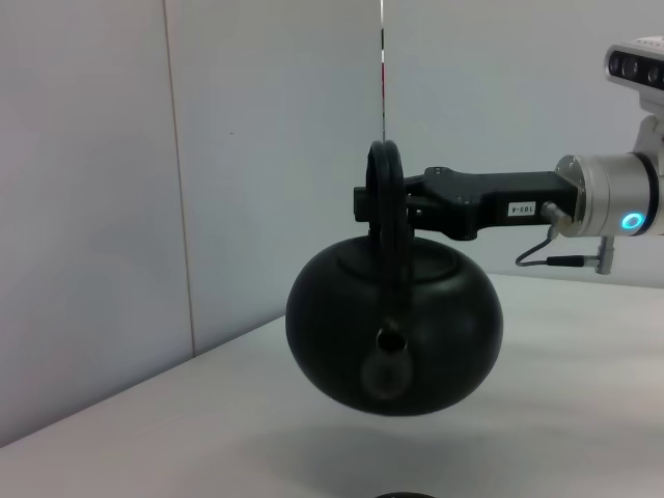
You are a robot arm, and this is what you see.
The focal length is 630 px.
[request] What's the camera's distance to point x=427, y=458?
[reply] roughly 41.1cm
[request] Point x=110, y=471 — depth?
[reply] roughly 41.8cm
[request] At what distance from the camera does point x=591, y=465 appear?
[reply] roughly 39.4cm
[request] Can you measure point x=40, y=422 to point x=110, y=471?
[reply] roughly 11.6cm
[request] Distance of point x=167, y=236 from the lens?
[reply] roughly 58.9cm
